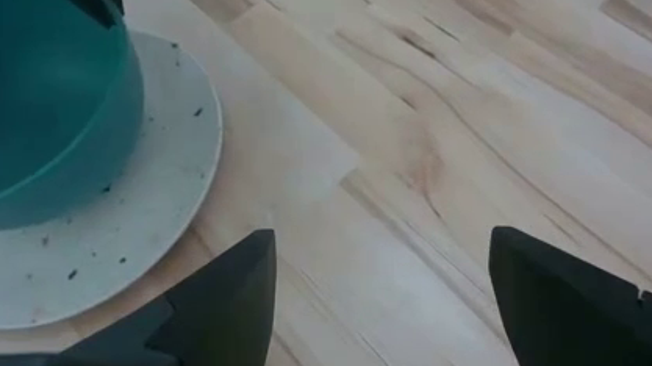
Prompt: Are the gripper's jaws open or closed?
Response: The gripper's jaws are open, with a gap between them.

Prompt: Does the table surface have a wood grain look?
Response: Yes, it has a wood grain.

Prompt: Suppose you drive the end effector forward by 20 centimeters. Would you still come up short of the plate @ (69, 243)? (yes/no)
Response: no

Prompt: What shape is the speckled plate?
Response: Round

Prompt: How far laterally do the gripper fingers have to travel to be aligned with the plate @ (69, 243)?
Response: left: 16.1 centimeters

